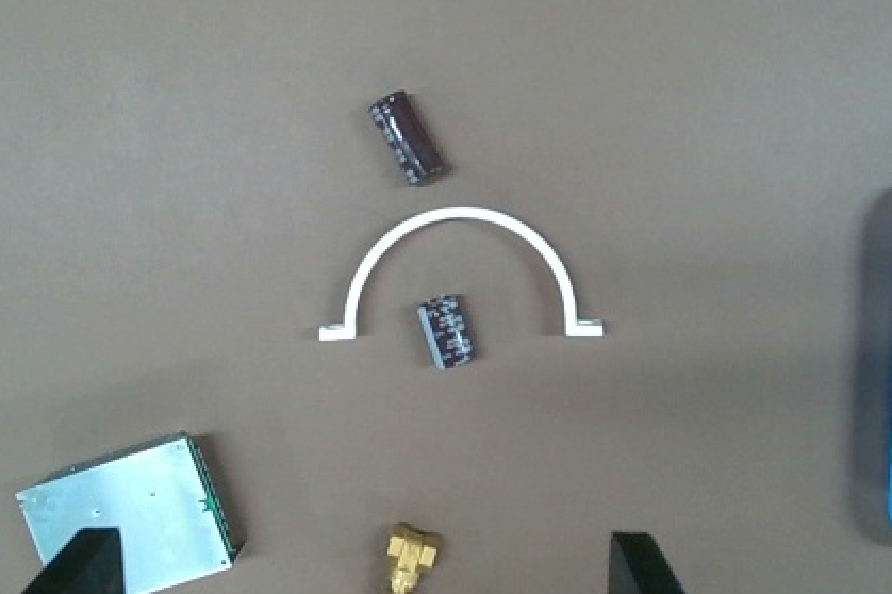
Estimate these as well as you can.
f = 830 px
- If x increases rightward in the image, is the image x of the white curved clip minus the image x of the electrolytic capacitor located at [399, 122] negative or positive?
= positive
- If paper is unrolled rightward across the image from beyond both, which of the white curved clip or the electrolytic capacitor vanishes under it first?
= the electrolytic capacitor
